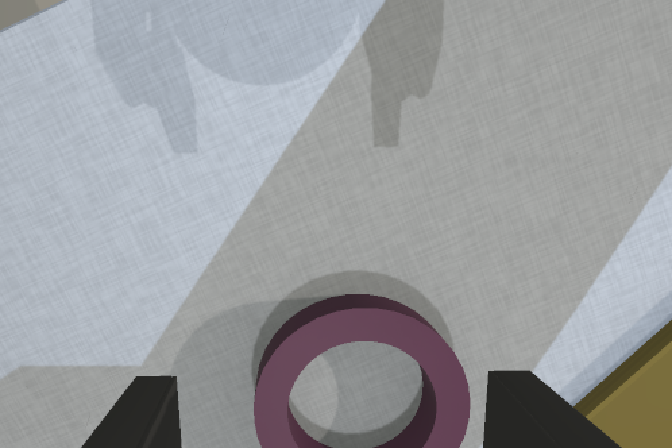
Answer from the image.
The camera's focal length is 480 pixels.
To bring the tool in line with point (552, 362), nudge it right.
Point (636, 385) is positioned to the gripper's right.
To be aimed dead at point (331, 14), I should move in my camera view up.
The remaining forward travel before the fingers are even with point (636, 385) is 13.3 cm.
Measured along the approach axis, the fingertips are short of point (331, 14) by 13.8 cm.
